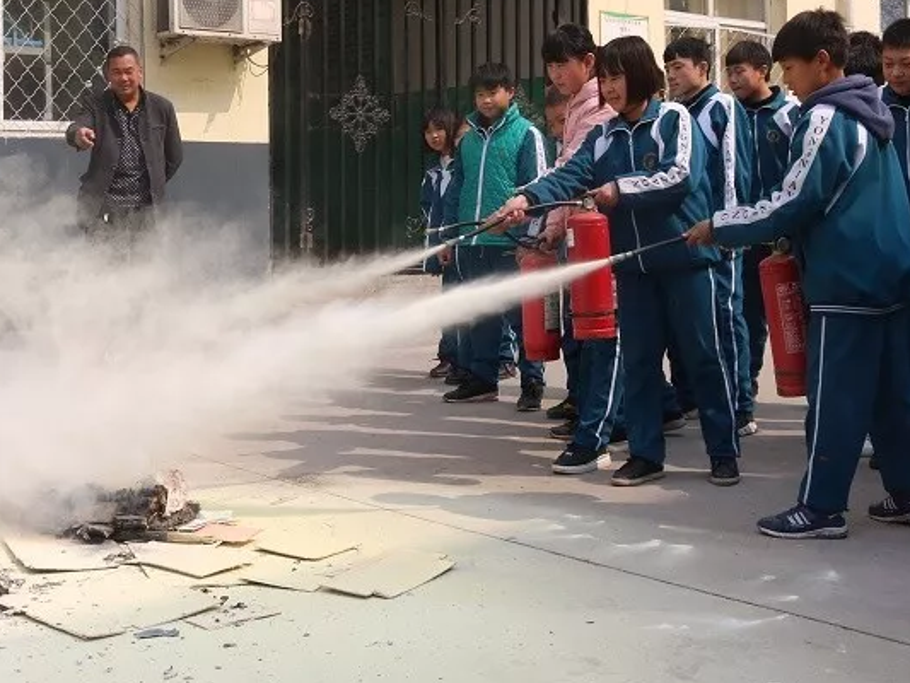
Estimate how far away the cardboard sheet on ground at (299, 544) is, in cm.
468.4
